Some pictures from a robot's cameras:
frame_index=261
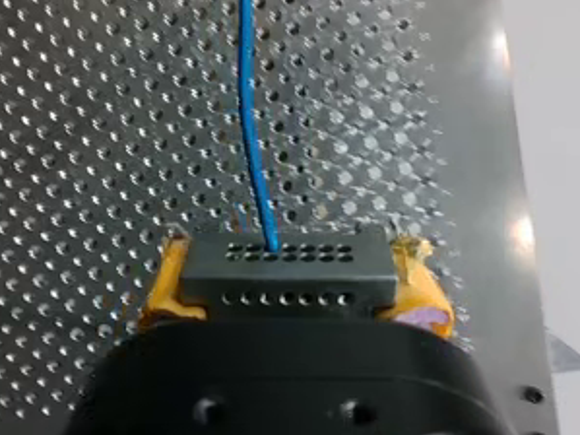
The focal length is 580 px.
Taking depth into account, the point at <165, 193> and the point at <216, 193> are 35 mm apart.
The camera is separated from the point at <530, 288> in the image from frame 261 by 391 mm.
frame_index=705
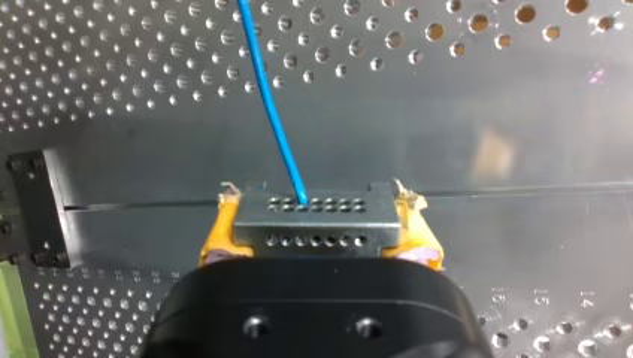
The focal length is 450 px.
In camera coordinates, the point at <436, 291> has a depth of 82 mm.
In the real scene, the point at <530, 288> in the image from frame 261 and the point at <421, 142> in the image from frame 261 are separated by 122 mm, point to point.
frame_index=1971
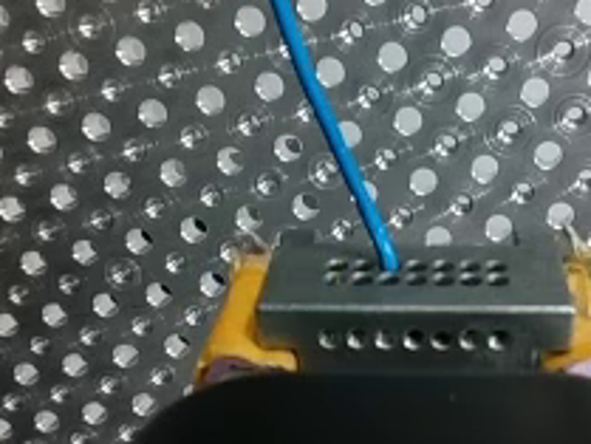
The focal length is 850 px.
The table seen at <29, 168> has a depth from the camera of 304 mm.
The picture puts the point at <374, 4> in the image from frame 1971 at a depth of 257 mm.
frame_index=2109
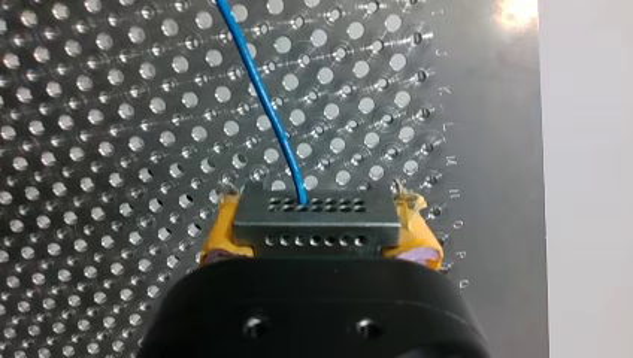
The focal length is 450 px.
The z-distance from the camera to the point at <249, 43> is 251 mm.
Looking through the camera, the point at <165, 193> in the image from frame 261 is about 403 mm away.
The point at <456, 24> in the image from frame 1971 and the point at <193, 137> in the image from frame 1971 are 94 mm apart.
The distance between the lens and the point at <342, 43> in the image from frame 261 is 392 mm.
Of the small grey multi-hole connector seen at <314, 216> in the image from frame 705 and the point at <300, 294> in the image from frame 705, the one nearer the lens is the point at <300, 294> in the image from frame 705.
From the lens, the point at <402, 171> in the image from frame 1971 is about 270 mm away.
